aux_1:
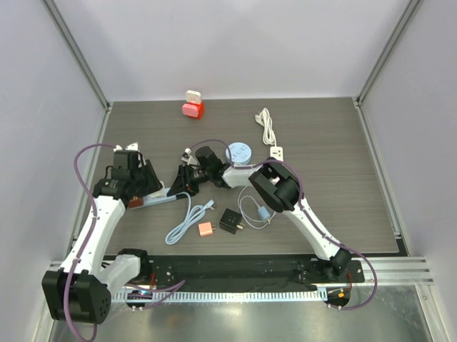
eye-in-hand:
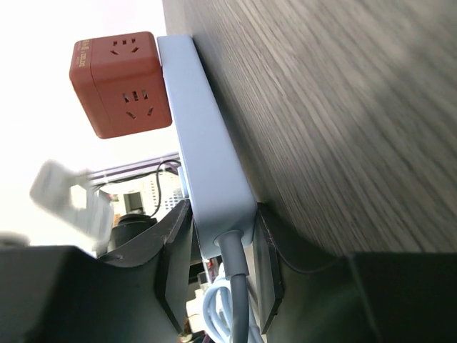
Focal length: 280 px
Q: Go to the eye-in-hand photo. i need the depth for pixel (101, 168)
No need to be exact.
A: About 704 millimetres.
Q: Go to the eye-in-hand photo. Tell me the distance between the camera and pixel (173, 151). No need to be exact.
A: About 741 millimetres.
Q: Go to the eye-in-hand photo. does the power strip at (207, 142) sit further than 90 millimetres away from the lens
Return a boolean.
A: True
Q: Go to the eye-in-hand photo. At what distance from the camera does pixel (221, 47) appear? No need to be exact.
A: About 145 millimetres.
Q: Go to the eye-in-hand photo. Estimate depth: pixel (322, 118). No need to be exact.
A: About 72 millimetres.
